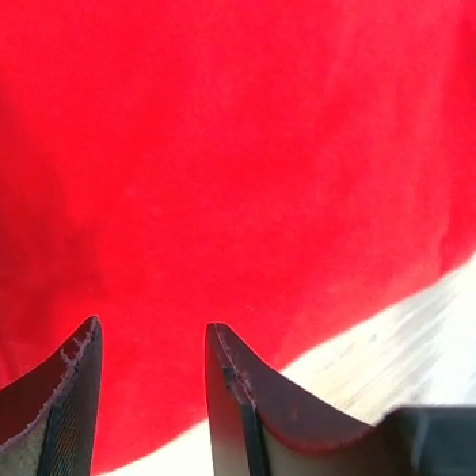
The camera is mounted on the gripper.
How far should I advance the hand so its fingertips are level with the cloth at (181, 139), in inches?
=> 2.2 in forward.
